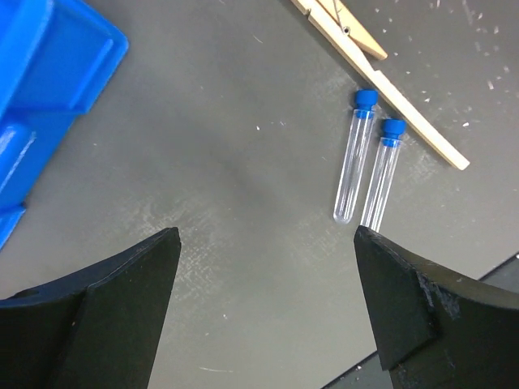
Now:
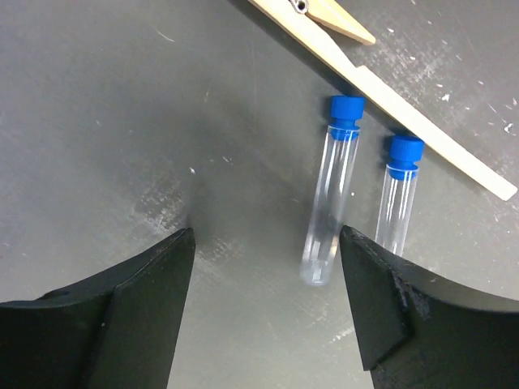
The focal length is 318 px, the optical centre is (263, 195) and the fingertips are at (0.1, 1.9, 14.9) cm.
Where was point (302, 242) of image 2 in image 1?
[333, 190]
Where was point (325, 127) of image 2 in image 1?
[352, 111]
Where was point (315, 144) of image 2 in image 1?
[344, 123]
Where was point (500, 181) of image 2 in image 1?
[460, 157]
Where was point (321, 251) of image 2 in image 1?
[346, 198]
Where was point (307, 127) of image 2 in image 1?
[340, 110]
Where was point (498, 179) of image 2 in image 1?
[457, 154]
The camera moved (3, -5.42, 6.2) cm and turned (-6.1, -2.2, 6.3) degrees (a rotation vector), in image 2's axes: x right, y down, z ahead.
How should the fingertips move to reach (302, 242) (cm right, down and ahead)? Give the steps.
Same point in image 1: (333, 190)
Lens distortion: small
With the camera's turn undone = (333, 190) rotated by (6.1, 2.2, -6.3) degrees = (344, 147)
Parallax in y = 147 − 242 = -95 px
Pixels from centre = 147 − 195 = -48 px
Depth = (focal length × move down − pixels from centre × move ahead) ÷ parallax = (318 × (-5.42) − (-48) × 6.2) ÷ (-95) = (-1723.56 − (-297.6)) ÷ (-95) = -1425.96 ÷ (-95) = 15.0 cm
Right of the camera = (x − centre x) × depth ÷ focal length = (302 − 263) × 15.0 ÷ 318 = 1.8 cm
Down from the camera = (y − centre y) × depth ÷ focal length = (242 − 195) × 15.0 ÷ 318 = 2.2 cm
Offset = (right, down, depth) − fingertips = (1.8, 2.2, 15.0) − (0.1, 1.9, 14.9) = (1.7, 0.3, 0.1) cm
Between the fingers? yes
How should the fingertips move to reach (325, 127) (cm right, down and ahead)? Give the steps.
Same point in image 1: (352, 111)
Lens distortion: small
With the camera's turn undone = (352, 111) rotated by (6.1, 2.2, -6.3) degrees = (357, 62)
Parallax in y = 62 − 127 = -65 px
Pixels from centre = 62 − 195 = -133 px
Depth = (focal length × move down − pixels from centre × move ahead) ÷ parallax = (318 × (-5.42) − (-133) × 6.2) ÷ (-65) = (-1723.56 − (-824.6)) ÷ (-65) = -898.96 ÷ (-65) = 13.8 cm
Right of the camera = (x − centre x) × depth ÷ focal length = (325 − 263) × 13.8 ÷ 318 = 2.7 cm
Down from the camera = (y − centre y) × depth ÷ focal length = (127 − 195) × 13.8 ÷ 318 = -3.0 cm
Offset = (right, down, depth) − fingertips = (2.7, -3.0, 13.8) − (0.1, 1.9, 14.9) = (2.6, -4.9, -1.1) cm
Between the fingers? no
